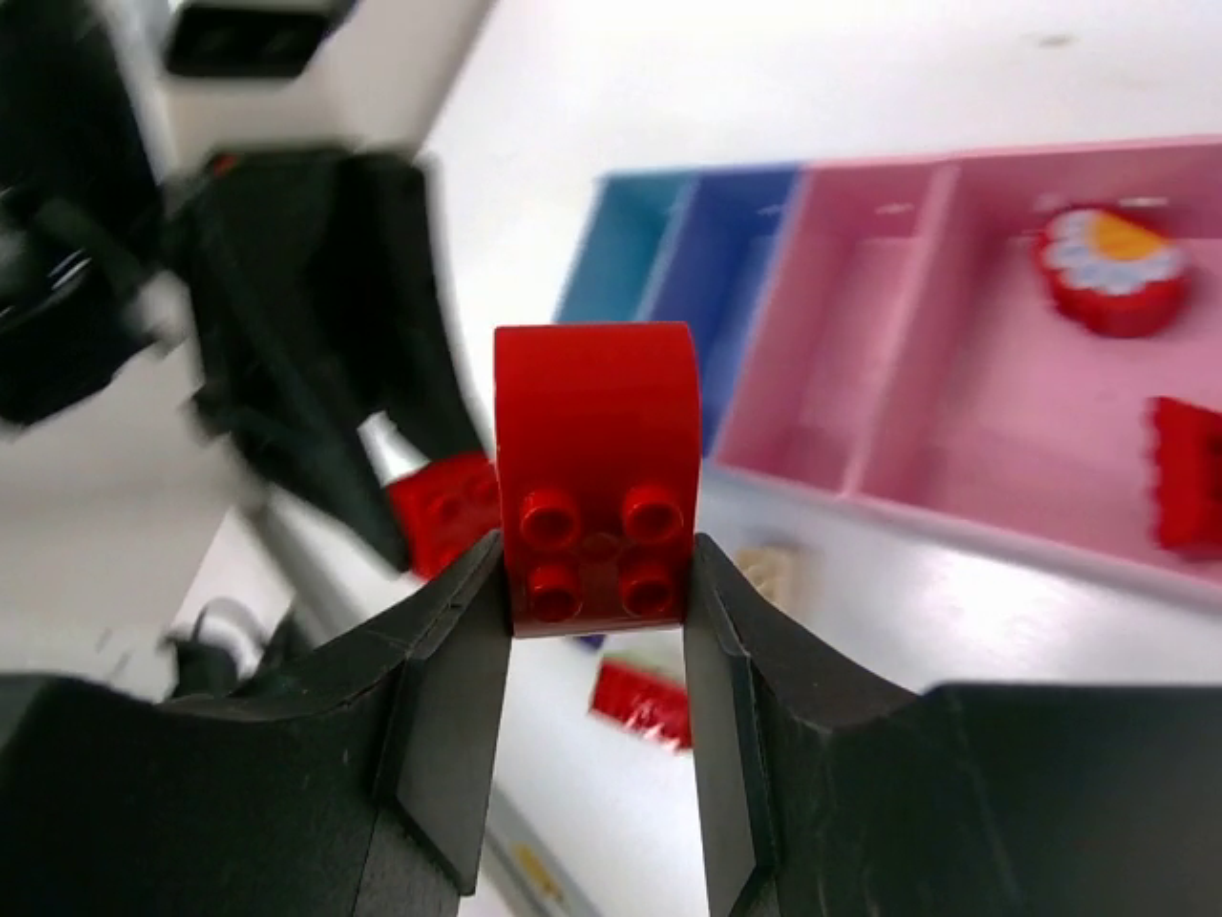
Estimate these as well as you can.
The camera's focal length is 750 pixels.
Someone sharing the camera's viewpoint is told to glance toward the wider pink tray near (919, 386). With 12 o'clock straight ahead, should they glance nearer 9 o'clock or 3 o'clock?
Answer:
3 o'clock
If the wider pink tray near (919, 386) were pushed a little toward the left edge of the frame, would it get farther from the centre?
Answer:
No
